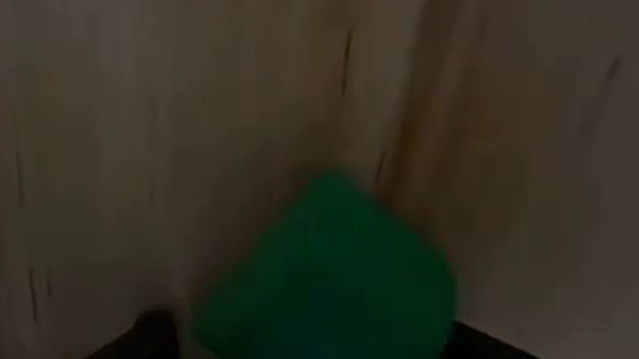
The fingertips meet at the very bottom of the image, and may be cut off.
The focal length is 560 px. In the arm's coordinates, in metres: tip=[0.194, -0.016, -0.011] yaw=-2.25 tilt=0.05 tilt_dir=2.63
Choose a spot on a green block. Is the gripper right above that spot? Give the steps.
Green block: pixel (327, 299)
Going straight down, the gripper lands at: (309, 343)
Offset right in the picture ≈ 0.000 m
Offset up in the picture ≈ 0.021 m
Picture right, in the arm's axes = (cos(yaw), sin(yaw)) = (cos(-2.25), sin(-2.25)) = (-0.628, -0.778)
Picture up, in the arm's axes = (-sin(yaw), cos(yaw)) = (0.778, -0.628)
Move = offset right * picture right + offset up * picture up = 0.000 * (-0.628, -0.778) + 0.021 * (0.778, -0.628) = (0.016, -0.013) m
Target = tip + move = (0.194, -0.016) + (0.016, -0.013) = (0.210, -0.029) m
Length of the move = sqrt(0.016^2 + (-0.013)^2) = 0.021 m
Lined up (within 0.02 m)? 0.021 >= 0.02, so no
